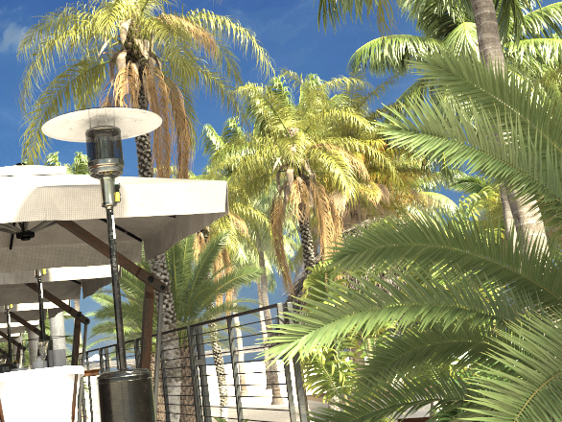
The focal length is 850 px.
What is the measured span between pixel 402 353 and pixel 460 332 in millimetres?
533

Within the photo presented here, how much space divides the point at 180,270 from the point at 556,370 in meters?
18.1

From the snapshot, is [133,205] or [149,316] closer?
[133,205]

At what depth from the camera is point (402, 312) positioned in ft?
15.2

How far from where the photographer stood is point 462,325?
6.17 meters

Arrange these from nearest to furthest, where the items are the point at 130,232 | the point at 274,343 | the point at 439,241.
the point at 439,241, the point at 130,232, the point at 274,343

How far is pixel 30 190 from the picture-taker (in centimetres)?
511

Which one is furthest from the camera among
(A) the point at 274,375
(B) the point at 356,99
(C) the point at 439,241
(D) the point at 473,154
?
(A) the point at 274,375

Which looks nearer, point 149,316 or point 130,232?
point 149,316

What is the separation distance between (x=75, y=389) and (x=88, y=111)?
1.69 meters

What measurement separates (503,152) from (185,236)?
2780 millimetres

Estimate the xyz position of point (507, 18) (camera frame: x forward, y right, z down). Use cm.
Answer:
(1525, 400, -340)

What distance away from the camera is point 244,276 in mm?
21510

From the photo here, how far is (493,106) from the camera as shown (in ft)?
18.1

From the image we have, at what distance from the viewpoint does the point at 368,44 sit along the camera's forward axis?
96.8 feet

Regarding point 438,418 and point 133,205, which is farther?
point 438,418

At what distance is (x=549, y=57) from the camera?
27.5 meters

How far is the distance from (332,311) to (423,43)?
25.9m

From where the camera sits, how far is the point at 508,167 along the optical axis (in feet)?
14.8

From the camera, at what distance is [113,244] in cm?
477

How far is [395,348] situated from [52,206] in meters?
2.87

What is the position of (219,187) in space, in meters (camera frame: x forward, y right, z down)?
(5.59, -0.41, -0.16)

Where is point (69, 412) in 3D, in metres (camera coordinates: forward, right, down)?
(5.07, -1.27, 1.21)
